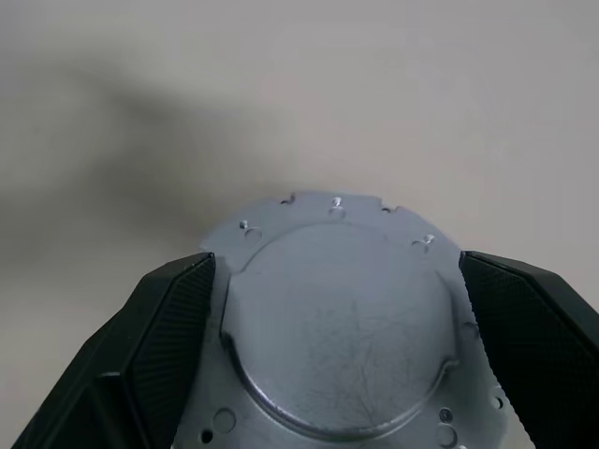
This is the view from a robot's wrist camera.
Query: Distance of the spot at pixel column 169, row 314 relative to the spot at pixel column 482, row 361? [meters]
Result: Approximately 0.072 metres.
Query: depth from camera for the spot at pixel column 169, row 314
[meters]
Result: Close to 0.069 metres.
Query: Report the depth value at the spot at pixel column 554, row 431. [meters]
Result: About 0.065 metres from the camera.
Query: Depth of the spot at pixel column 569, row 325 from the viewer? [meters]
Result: Looks like 0.061 metres.
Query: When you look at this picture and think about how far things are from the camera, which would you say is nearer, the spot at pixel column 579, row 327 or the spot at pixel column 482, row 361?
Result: The spot at pixel column 579, row 327 is in front.
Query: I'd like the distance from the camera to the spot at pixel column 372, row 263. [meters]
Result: Looks like 0.097 metres.
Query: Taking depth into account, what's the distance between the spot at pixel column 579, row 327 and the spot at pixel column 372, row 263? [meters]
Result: Around 0.046 metres, point to point.
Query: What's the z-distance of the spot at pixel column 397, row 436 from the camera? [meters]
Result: It's about 0.077 metres away.
